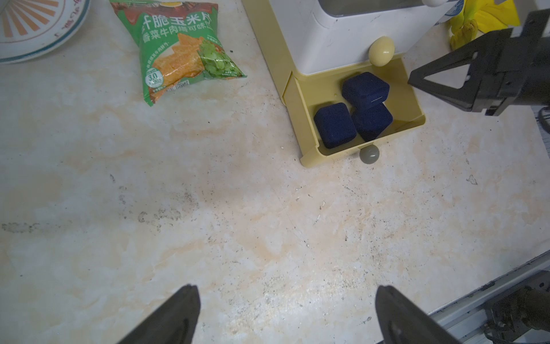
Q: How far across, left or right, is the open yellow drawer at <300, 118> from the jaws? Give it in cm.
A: right by 2.6 cm
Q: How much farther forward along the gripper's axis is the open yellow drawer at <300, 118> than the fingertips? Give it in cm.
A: about 21.1 cm
